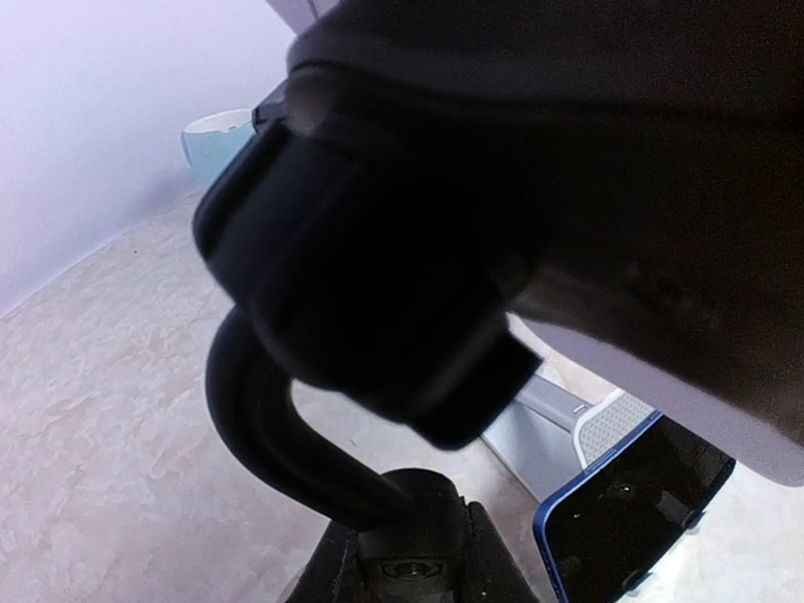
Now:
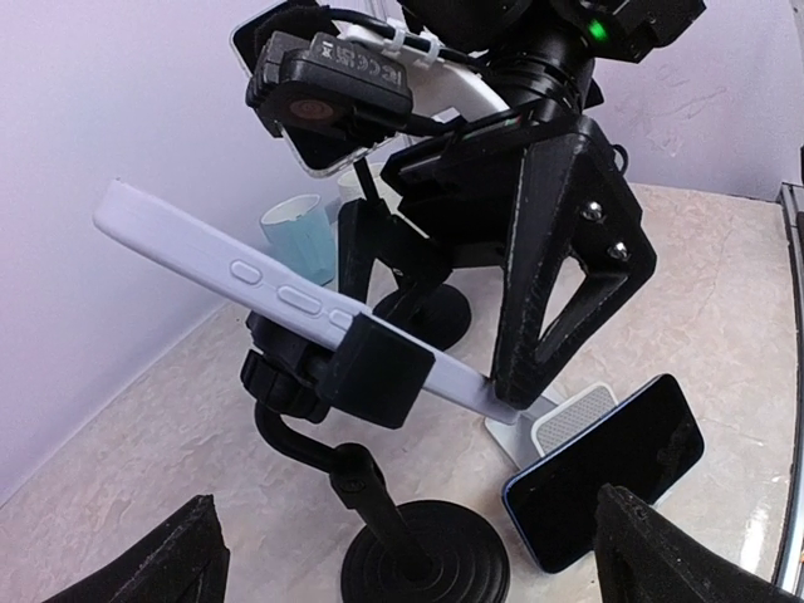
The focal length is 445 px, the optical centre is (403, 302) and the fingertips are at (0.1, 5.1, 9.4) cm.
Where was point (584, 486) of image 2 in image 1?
[632, 509]
